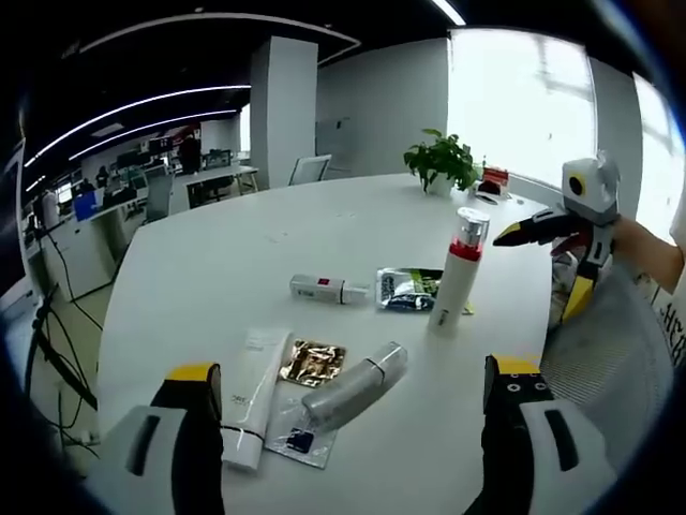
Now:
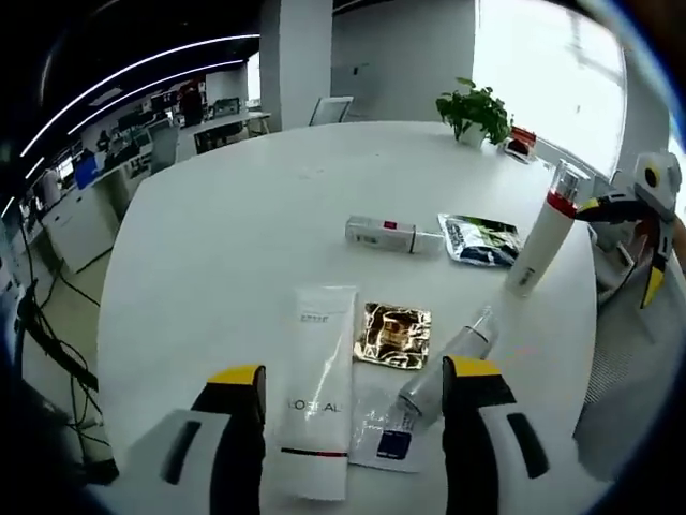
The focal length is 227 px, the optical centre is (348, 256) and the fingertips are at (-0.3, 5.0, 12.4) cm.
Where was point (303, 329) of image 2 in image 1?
[246, 356]
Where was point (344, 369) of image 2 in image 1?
[269, 383]
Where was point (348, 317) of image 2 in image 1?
[278, 348]
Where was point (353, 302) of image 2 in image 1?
[285, 338]
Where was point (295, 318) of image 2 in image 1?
[243, 348]
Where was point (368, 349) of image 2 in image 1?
[291, 372]
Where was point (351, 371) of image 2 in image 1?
[274, 385]
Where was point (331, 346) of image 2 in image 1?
[263, 368]
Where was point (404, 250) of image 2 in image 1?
[336, 301]
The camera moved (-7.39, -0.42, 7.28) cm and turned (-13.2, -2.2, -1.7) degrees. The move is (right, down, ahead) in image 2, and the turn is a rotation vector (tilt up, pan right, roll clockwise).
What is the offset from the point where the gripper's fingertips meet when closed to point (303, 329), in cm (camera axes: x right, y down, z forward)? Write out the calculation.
Same point in image 1: (246, 356)
Lens distortion: too large to triangulate
Depth by eye ≈ 17.3 cm
Right of the camera ≈ -3.6 cm
Down from the camera ≈ 5.8 cm
Offset = (right, down, depth) - fingertips = (-3.6, 5.8, 17.3) - (-0.3, 5.0, 12.4) = (-3.3, 0.8, 4.9) cm
Would closing now pinch that exact spot? no
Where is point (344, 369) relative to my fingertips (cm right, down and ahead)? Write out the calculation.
Same point in image 1: (269, 383)
Lens distortion: too large to triangulate
Depth by eye ≈ 14.9 cm
Right of the camera ≈ -0.3 cm
Down from the camera ≈ 8.1 cm
Offset = (right, down, depth) - fingertips = (-0.3, 8.1, 14.9) - (-0.3, 5.0, 12.4) = (0.0, 3.1, 2.5) cm
Would closing now pinch that exact spot? no
